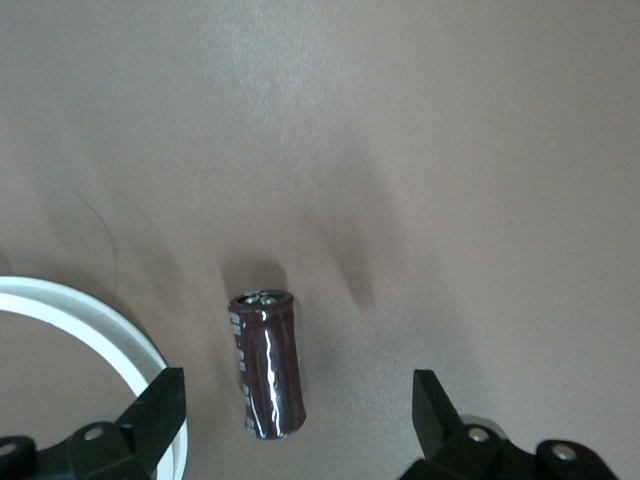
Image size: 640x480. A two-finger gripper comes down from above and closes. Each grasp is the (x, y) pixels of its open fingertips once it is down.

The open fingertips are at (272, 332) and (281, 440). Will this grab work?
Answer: No

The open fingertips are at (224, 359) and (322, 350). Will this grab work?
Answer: Yes

